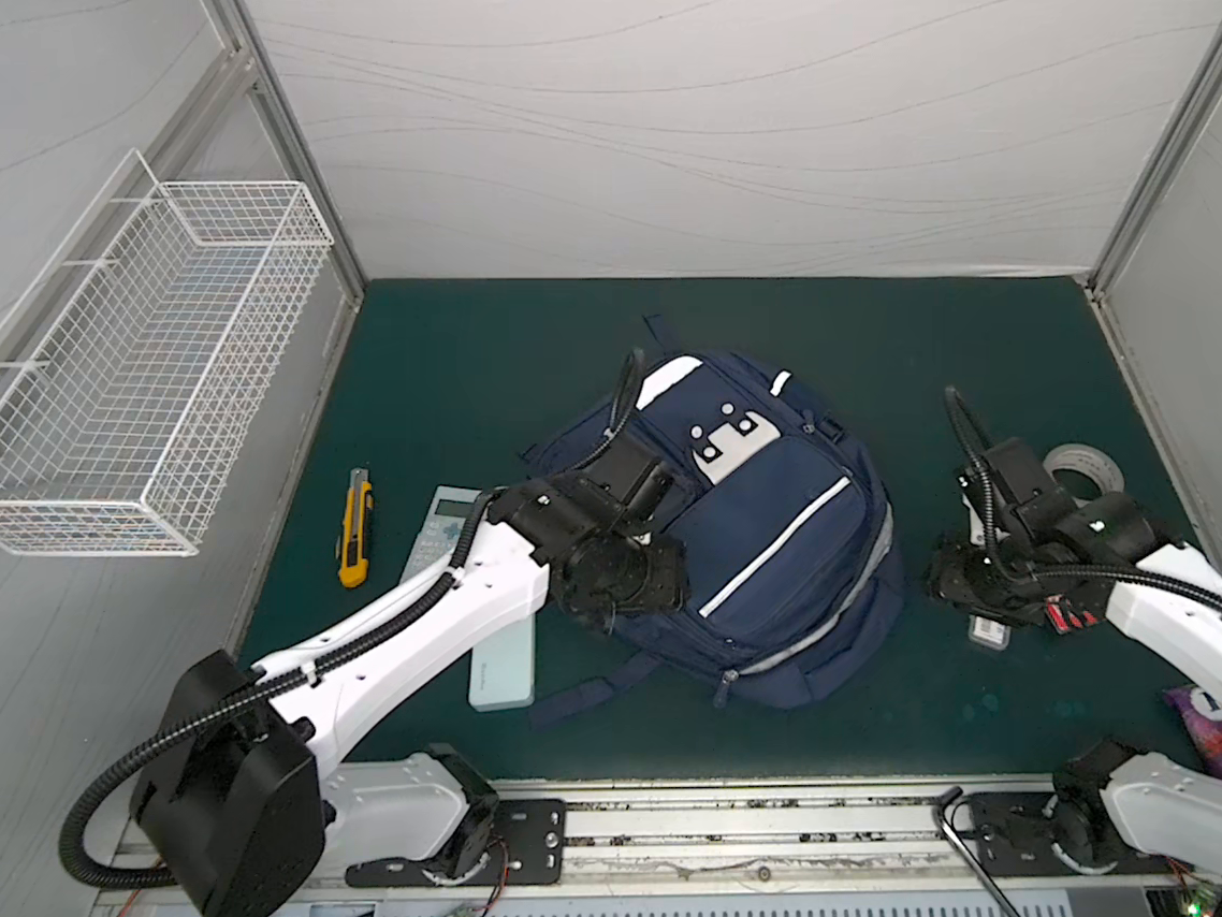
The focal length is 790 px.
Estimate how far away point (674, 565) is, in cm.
71.4
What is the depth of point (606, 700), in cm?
83.3
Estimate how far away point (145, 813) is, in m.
0.433
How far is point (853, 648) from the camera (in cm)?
81.7
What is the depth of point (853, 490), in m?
0.906
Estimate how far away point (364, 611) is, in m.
0.481
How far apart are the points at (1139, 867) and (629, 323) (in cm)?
87.1
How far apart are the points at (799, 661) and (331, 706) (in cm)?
49.4
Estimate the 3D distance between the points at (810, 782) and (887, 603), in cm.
19.7
